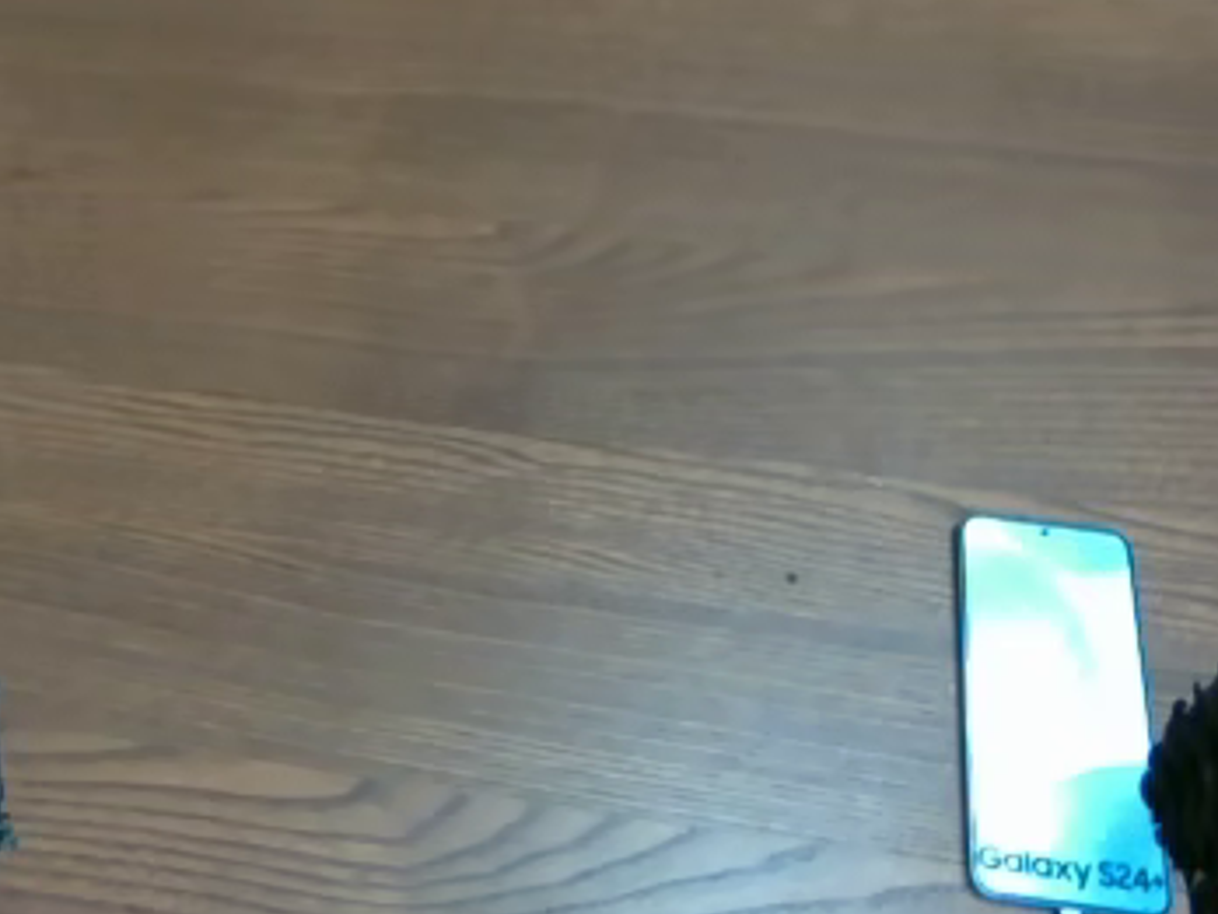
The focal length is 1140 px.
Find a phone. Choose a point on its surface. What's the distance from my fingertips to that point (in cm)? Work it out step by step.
Where the fingertips would meet: at (538, 751), depth ≈ 9.5 cm
Phone: at (1062, 849), depth ≈ 44.2 cm
Forward = object depth - fingertip depth = 44.2 - 9.5 = 34.7 cm
Right of the fingertips ≈ 20.1 cm
Down from the fingertips ≈ 16.2 cm
Total distance = √(forward² + right² + down²) = √(34.7² + 20.1² + 16.2²) = 43.2 cm
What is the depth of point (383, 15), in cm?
68.0
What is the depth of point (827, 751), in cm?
46.5
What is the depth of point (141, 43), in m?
0.668
